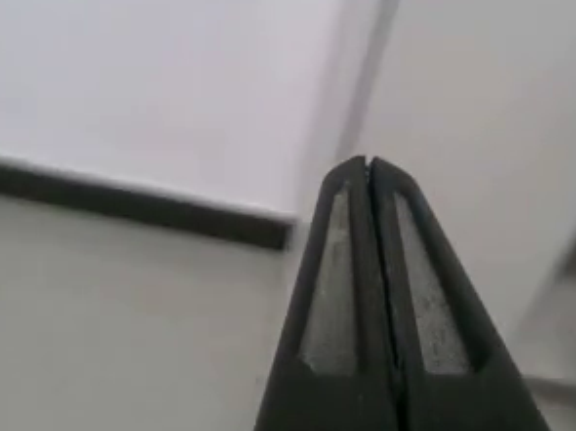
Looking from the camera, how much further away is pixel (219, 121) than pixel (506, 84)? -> Approximately 30.2 cm.
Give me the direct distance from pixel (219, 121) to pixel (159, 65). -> Approximately 9.0 cm.
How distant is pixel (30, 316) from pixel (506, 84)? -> Approximately 55.5 cm.
